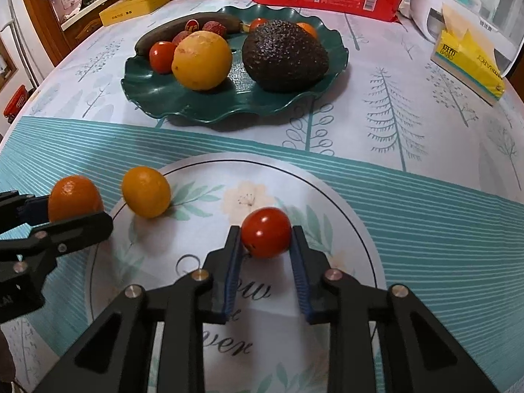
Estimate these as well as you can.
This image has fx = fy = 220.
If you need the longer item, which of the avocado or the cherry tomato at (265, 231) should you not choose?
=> the cherry tomato
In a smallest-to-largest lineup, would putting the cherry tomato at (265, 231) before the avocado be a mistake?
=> no
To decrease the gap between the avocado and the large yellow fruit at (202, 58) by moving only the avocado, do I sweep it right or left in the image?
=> left
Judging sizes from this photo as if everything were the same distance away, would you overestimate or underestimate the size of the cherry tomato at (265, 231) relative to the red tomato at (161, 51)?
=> overestimate
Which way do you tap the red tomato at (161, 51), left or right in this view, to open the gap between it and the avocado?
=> left
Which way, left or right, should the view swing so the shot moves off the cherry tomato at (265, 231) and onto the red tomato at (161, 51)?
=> left
